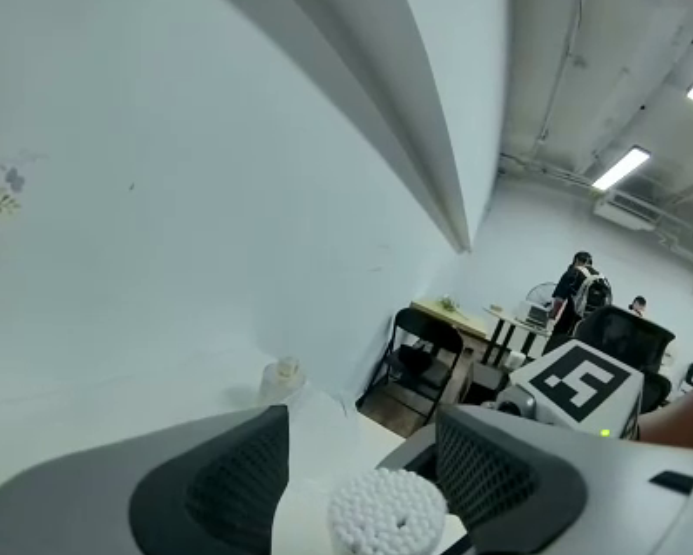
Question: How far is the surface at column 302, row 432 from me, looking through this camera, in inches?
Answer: 14.9 in

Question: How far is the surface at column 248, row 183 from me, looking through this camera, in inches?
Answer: 16.9 in

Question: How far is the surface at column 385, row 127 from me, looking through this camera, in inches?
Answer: 29.2 in

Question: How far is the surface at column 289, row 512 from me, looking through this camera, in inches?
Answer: 9.6 in

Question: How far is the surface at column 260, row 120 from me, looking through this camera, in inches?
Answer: 15.5 in

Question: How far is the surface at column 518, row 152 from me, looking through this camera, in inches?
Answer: 132.0 in

